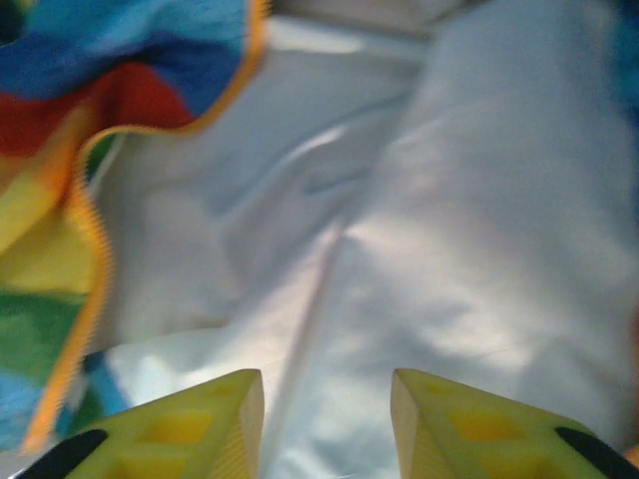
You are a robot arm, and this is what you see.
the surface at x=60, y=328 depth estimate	22 cm
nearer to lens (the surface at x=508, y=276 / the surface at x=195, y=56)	the surface at x=508, y=276
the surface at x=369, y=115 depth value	20 cm
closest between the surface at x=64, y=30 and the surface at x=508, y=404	the surface at x=508, y=404
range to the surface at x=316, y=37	22 cm
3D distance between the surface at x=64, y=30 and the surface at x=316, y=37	19 cm
